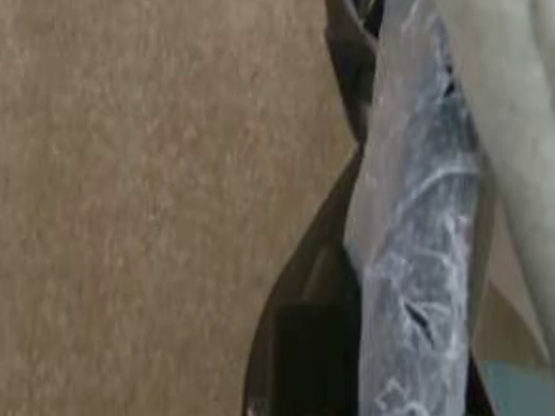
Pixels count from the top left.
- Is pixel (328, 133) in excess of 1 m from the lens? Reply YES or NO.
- NO
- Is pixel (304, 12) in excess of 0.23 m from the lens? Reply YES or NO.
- YES
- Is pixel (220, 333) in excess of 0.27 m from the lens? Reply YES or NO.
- YES
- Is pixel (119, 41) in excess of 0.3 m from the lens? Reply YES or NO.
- YES
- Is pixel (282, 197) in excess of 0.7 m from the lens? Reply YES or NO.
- NO
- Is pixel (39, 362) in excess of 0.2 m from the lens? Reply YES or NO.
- YES
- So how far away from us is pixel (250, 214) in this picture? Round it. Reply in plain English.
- In this image, the depth of pixel (250, 214) is roughly 0.44 m.
